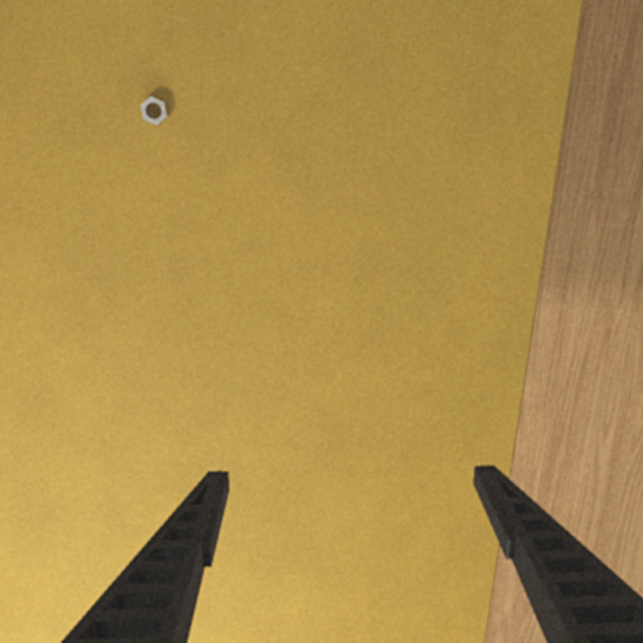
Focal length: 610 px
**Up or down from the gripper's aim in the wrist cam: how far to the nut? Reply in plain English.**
You need 11.5 centimetres up.

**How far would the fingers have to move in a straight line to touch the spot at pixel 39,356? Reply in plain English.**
36.5 centimetres away.

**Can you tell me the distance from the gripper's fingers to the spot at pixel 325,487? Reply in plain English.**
34.2 centimetres, roughly.

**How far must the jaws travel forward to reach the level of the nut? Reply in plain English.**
27.6 centimetres in the pointing direction.

